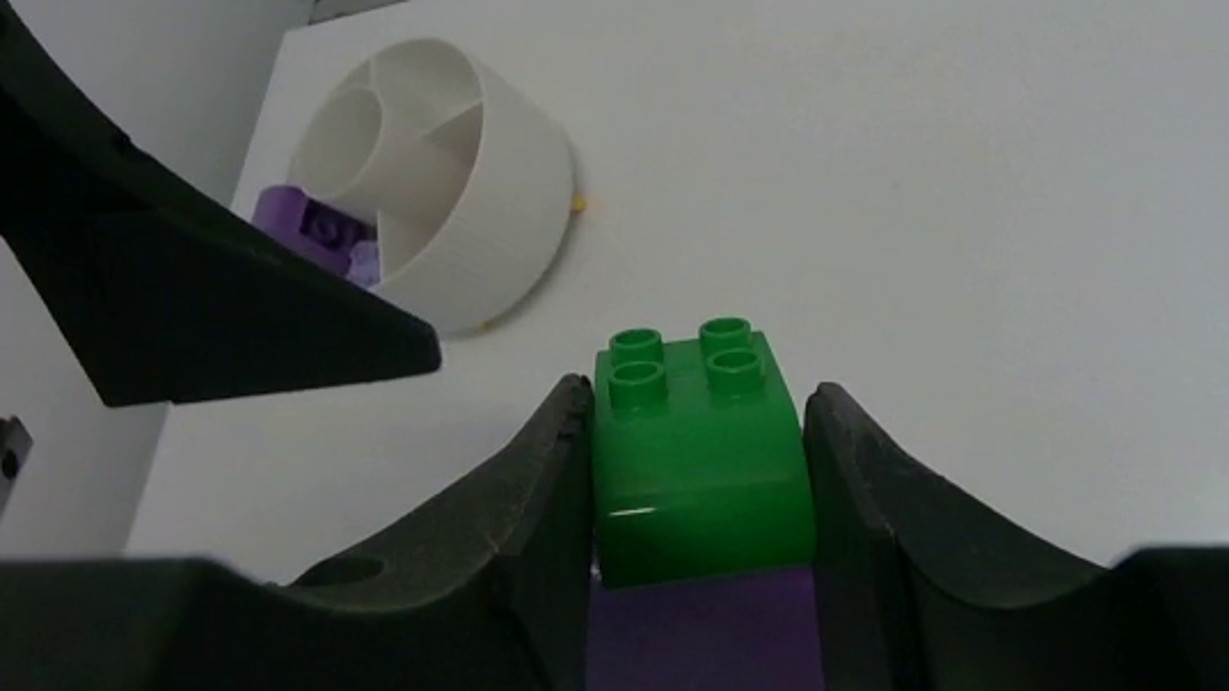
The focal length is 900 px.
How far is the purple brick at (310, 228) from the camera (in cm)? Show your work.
Actual span ≈ 5.0 cm
Edges: (260, 201), (351, 250)
Span in pixels = √((351 − 260)² + (250 − 201)²) = 103 px
Depth = focal length × actual span ÷ span in pixels = 900 × 5.0 ÷ 103 = 43.7 cm
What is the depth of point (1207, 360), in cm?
33.6
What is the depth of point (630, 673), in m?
0.14
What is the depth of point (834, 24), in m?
0.47
